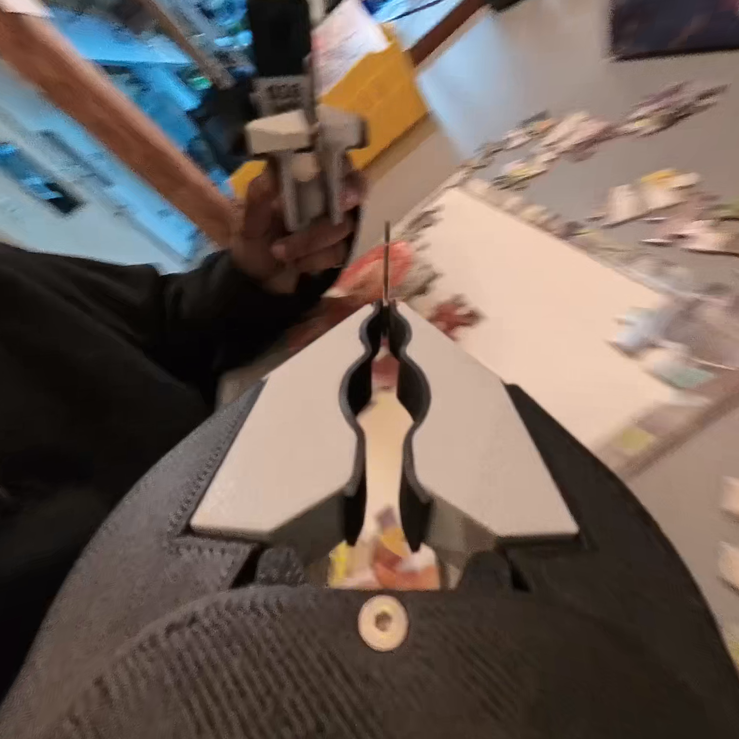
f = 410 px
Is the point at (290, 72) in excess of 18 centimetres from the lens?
yes
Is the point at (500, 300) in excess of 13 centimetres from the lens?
yes
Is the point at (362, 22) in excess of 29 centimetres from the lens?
yes
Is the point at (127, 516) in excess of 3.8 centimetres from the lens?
yes
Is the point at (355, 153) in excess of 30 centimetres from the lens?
yes
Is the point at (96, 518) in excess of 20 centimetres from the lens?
yes
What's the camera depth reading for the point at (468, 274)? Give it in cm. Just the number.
26.6
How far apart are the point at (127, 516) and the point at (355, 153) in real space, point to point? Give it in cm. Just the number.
56.4
